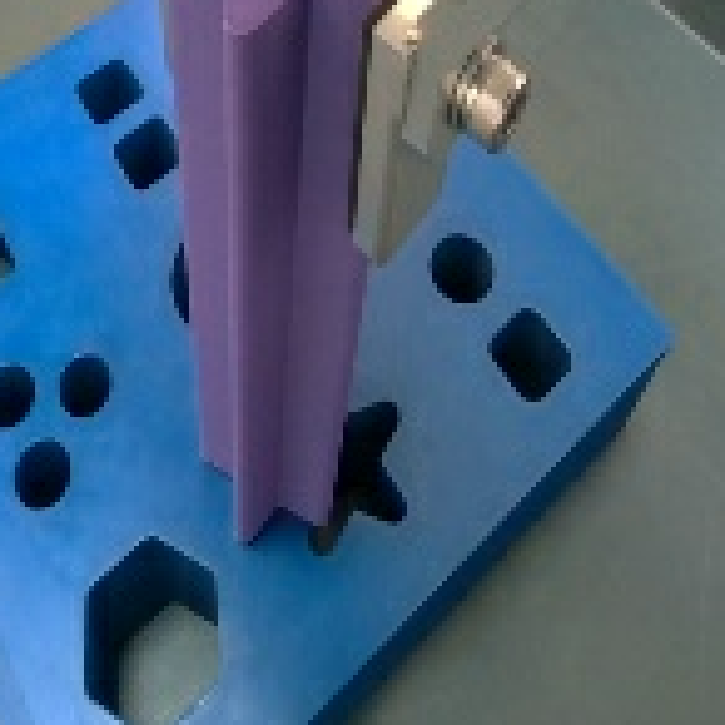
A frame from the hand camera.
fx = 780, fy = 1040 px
Pixel (x=225, y=598) lies at roughly 231 millimetres from the camera.
Looking through the camera, pixel (x=692, y=250) is about 354 millimetres away.
For pixel (x=648, y=429) versus pixel (x=474, y=325), closer to the camera is pixel (x=474, y=325).
